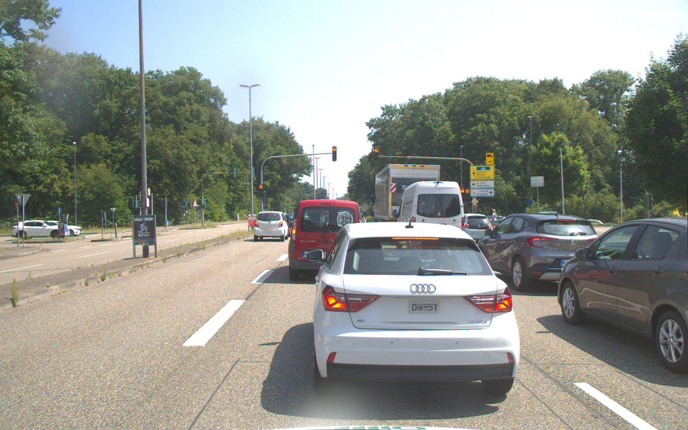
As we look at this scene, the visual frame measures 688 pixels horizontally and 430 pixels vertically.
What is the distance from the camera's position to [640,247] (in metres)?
6.76

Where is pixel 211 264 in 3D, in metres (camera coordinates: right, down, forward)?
(-3.99, 1.48, 16.71)

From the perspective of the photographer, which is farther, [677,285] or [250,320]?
[250,320]

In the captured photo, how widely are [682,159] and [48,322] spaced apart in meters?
23.4

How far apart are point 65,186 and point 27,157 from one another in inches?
1563

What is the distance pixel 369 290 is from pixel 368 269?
259 mm

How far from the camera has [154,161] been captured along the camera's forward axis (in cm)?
7879

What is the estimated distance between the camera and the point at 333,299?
4650 millimetres

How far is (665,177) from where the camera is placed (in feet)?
83.8

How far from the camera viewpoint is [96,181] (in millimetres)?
74102

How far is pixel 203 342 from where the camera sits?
22.3 ft

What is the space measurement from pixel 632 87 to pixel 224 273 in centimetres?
2122

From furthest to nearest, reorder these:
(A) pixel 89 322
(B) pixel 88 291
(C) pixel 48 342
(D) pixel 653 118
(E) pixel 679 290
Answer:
(D) pixel 653 118 → (B) pixel 88 291 → (A) pixel 89 322 → (C) pixel 48 342 → (E) pixel 679 290

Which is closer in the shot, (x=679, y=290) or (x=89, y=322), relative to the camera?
(x=679, y=290)

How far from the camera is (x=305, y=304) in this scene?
9800mm

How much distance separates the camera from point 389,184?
28753 mm

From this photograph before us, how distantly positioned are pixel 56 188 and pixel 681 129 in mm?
70205

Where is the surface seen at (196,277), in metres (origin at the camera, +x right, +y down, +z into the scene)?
(-3.58, 1.46, 13.49)

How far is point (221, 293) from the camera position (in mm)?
10790

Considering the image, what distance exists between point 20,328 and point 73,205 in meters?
71.9

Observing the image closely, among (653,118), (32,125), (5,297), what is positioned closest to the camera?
(5,297)

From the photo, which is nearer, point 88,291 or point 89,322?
point 89,322

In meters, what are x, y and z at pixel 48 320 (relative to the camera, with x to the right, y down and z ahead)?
(-4.23, 1.46, 8.14)
